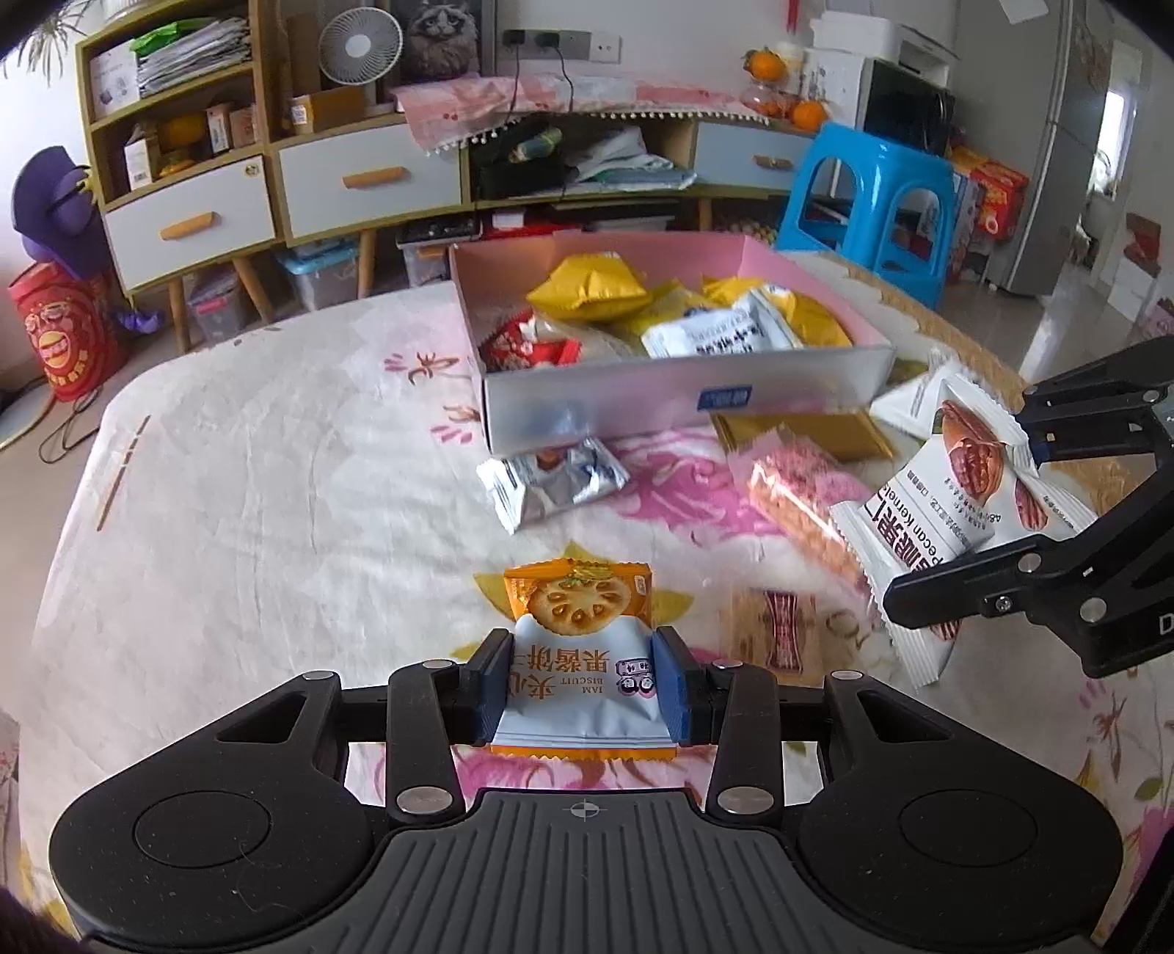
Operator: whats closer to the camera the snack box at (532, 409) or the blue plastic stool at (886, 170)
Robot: The snack box.
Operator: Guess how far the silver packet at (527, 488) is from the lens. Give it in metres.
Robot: Around 0.238 metres.
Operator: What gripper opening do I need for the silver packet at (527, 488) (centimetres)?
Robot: Around 2.9 centimetres.
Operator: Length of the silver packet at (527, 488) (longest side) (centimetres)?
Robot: Around 6.0 centimetres.
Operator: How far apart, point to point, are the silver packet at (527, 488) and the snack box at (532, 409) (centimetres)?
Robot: Around 4.0 centimetres.
